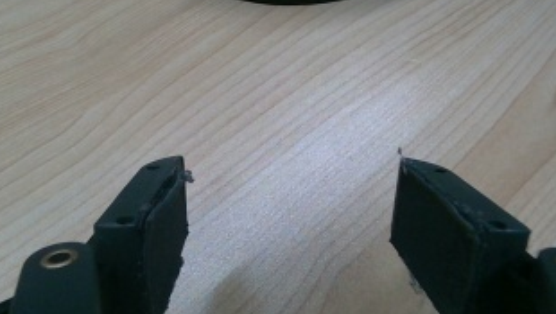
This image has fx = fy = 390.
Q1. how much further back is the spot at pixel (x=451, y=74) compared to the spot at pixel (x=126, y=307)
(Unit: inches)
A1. roughly 3.7 inches

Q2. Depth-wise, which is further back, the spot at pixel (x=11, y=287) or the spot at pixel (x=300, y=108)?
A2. the spot at pixel (x=300, y=108)

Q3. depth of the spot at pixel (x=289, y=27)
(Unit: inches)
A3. roughly 7.4 inches

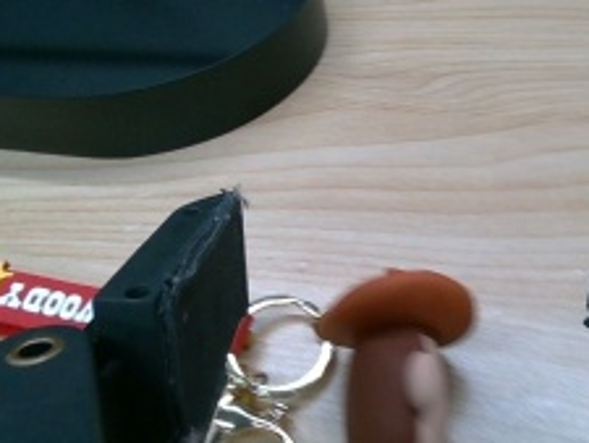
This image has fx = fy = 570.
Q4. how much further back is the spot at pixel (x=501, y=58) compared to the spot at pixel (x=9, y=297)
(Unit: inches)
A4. roughly 2.0 inches

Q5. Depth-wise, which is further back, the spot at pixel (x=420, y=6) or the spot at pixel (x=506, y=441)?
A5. the spot at pixel (x=420, y=6)

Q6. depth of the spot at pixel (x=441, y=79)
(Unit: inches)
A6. roughly 9.0 inches

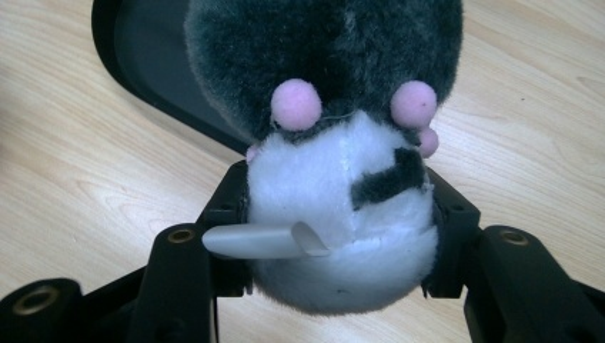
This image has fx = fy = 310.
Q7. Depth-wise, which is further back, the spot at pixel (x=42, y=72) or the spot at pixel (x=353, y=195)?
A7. the spot at pixel (x=42, y=72)

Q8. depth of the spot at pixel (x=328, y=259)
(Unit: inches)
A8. roughly 2.7 inches

